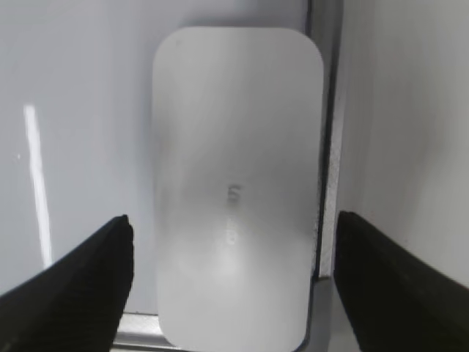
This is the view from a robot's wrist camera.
Q: in the tool frame, how should the end effector translate to align with the eraser @ 236,184?
2 mm right and 7 mm up.

Quick check: fingertips to the eraser @ 236,184, along the approach axis, how far?
A) 13 mm
B) 24 mm
B

